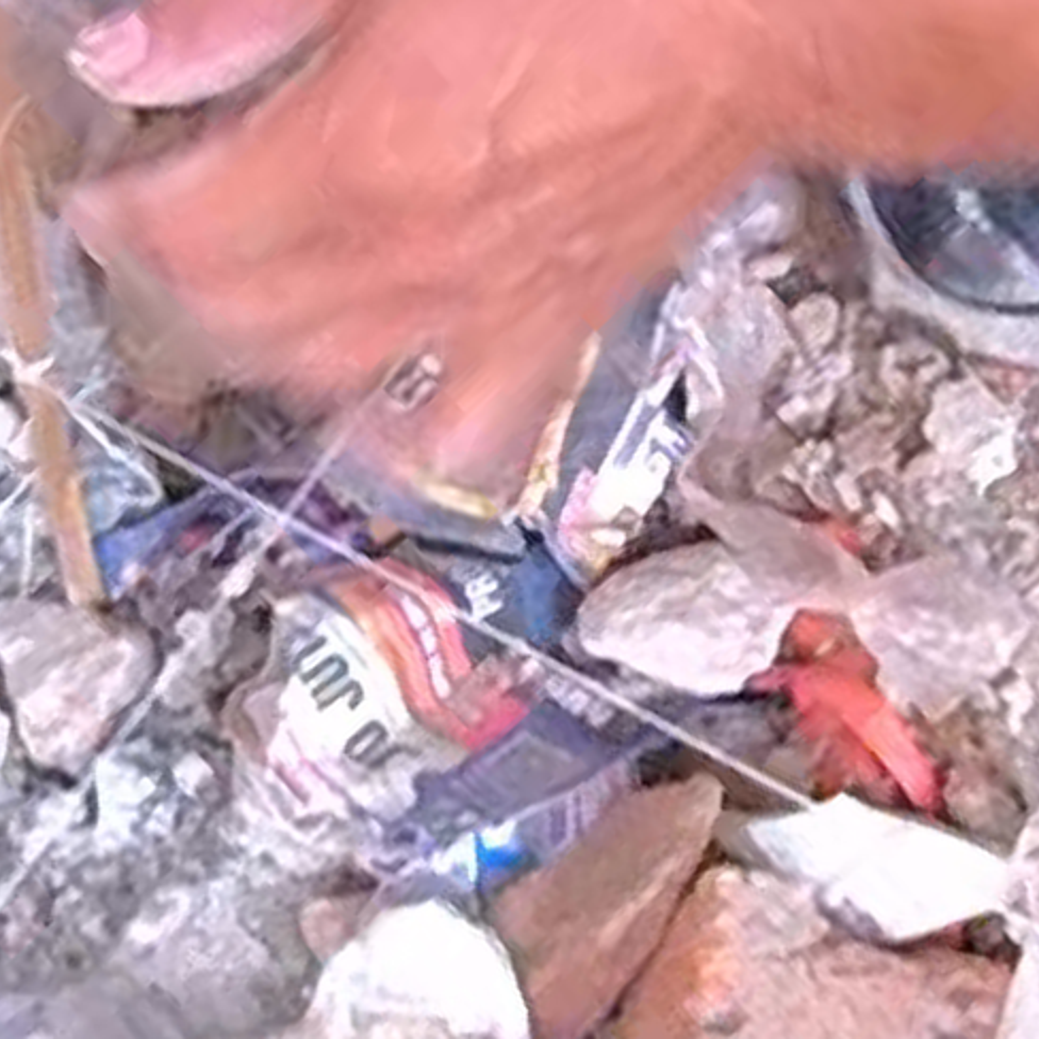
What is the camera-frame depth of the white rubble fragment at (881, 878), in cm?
33.6
